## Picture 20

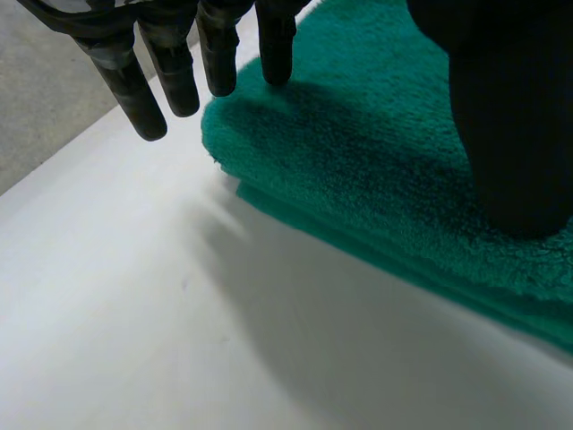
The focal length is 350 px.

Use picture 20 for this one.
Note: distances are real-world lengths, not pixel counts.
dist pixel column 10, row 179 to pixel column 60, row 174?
roughly 17.1 cm
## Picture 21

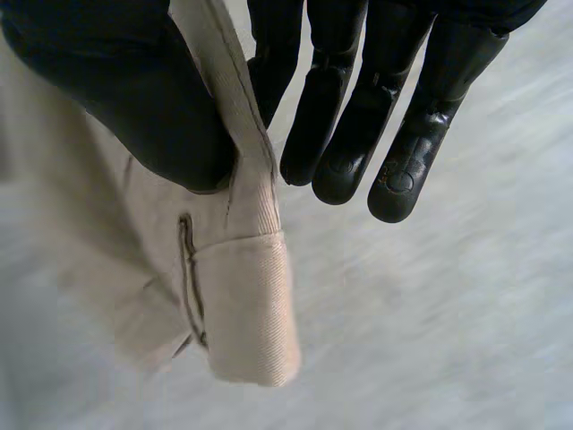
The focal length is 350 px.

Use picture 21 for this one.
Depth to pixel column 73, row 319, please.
roughly 50.4 cm
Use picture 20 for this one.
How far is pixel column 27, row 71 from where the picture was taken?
roughly 52.1 cm
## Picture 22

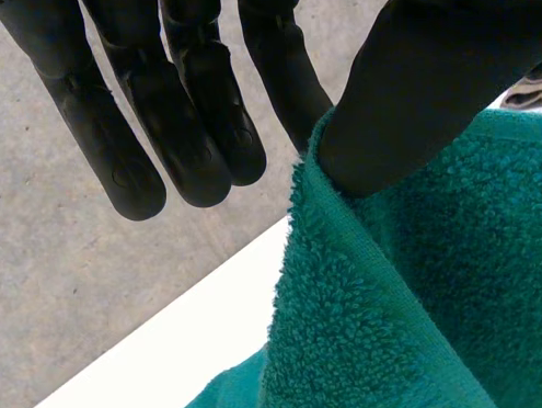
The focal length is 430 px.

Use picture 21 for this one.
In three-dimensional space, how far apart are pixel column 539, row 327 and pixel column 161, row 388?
roughly 57.4 cm
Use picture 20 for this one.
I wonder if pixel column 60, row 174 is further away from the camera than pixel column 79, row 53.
no
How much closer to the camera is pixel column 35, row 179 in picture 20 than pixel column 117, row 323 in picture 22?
10.6 cm
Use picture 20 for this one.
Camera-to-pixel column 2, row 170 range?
roughly 54.5 cm
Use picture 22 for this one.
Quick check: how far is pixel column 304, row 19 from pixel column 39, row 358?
roughly 67.5 cm
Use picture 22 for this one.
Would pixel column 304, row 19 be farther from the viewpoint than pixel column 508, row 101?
yes
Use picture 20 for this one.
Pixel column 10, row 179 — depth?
roughly 55.6 cm
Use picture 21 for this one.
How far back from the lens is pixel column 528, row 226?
roughly 58.2 cm
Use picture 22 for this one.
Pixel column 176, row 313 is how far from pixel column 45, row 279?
roughly 18.5 cm
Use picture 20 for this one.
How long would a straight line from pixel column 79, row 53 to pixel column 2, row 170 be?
roughly 22.1 cm
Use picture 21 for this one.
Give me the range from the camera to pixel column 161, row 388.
roughly 48.9 cm
